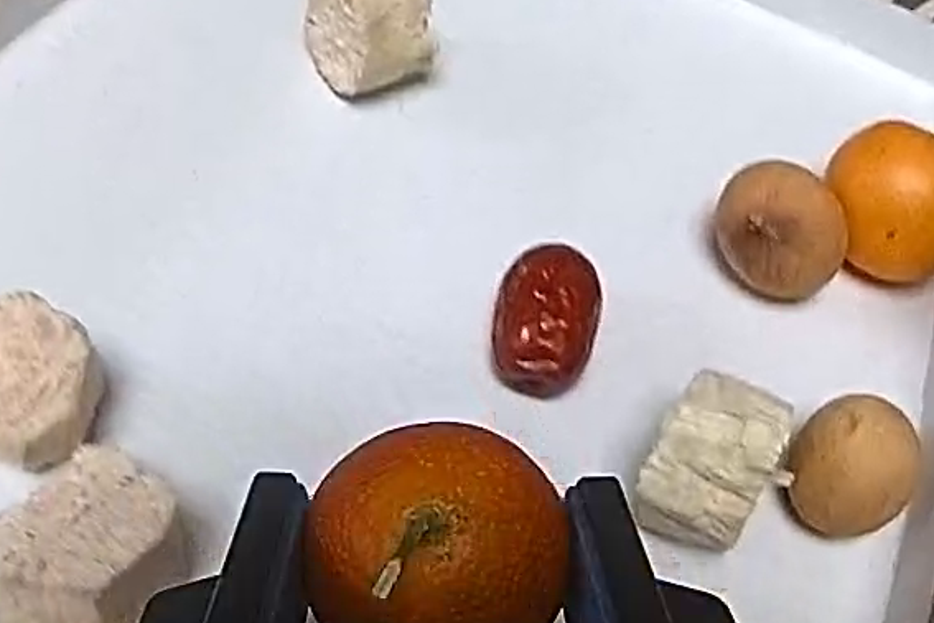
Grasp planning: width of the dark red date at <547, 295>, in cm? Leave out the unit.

1.9

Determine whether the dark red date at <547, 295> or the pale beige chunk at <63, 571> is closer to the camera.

pale beige chunk

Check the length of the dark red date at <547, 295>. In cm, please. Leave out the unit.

2.8

